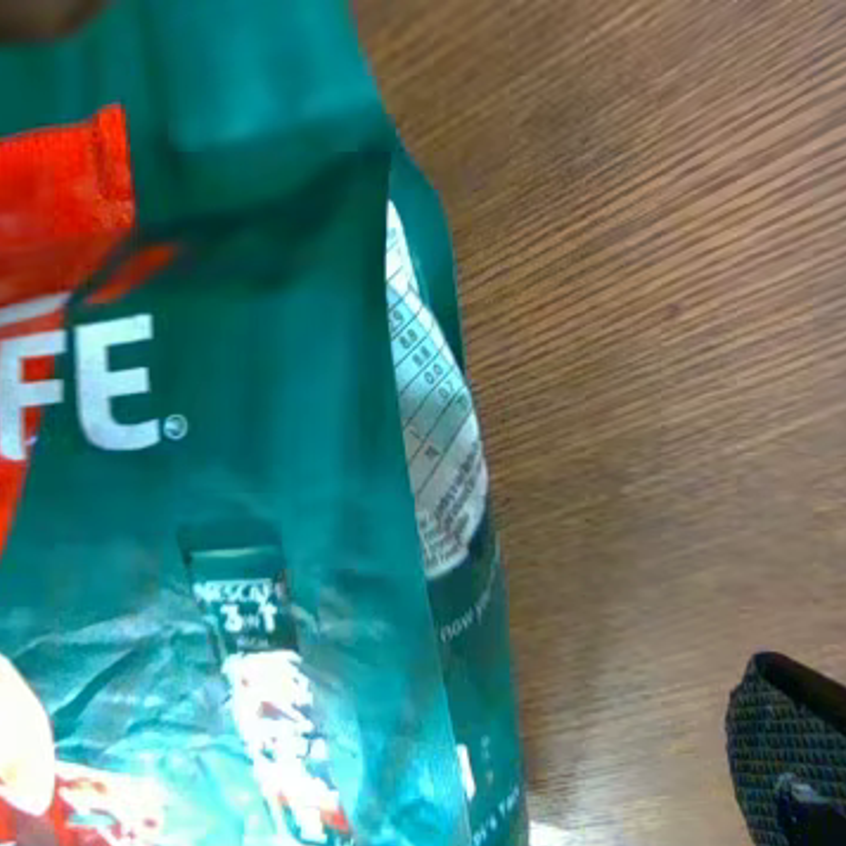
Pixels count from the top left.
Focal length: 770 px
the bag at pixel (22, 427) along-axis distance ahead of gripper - 42mm
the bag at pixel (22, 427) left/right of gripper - left
